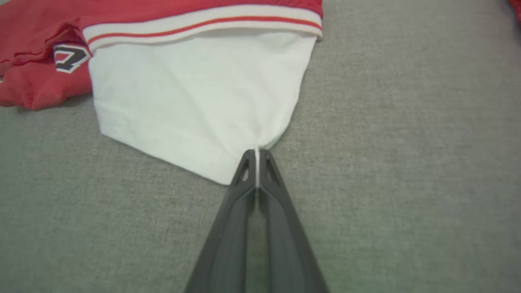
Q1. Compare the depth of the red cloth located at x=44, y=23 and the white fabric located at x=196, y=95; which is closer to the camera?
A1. Should be the white fabric.

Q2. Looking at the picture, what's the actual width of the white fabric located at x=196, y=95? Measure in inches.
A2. Around 4.6 inches, I'd say.

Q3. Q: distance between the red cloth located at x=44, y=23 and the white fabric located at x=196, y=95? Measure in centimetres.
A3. Looks like 15.9 centimetres.

